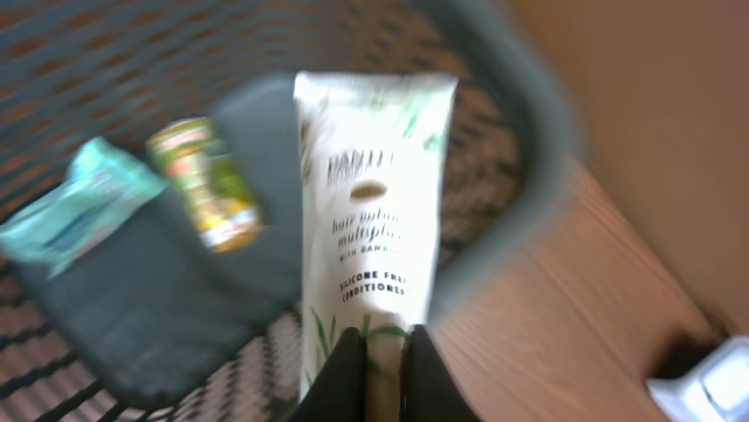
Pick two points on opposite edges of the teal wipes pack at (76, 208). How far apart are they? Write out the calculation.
True size ≈ 6.4 cm
Edge pixels: (56, 188), (104, 237)
Size in pixels = √((104 − 56)² + (237 − 188)²) = 69 px
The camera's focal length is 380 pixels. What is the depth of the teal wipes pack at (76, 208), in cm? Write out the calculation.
Depth = focal length × true size ÷ size in pixels = 380 × 6.4 ÷ 69 = 35.2 cm
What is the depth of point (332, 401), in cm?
6.1
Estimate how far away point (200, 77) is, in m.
0.403
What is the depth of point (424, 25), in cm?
26.6
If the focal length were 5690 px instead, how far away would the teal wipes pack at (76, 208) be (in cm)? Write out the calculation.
Depth = focal length × true size ÷ size in pixels = 5690 × 6.4 ÷ 69 = 527.8 cm
